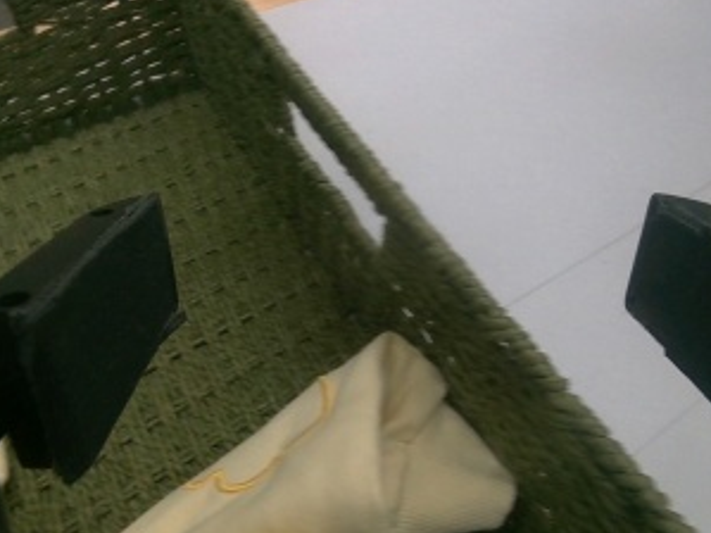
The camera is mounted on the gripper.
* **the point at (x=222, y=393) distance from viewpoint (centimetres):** 24.4
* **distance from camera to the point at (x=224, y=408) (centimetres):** 24.1
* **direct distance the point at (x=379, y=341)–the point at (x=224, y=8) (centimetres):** 16.6
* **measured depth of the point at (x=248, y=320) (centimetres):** 26.4
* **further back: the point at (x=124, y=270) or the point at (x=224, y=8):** point at (x=224, y=8)
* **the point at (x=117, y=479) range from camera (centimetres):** 22.4
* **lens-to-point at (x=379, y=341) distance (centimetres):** 18.7
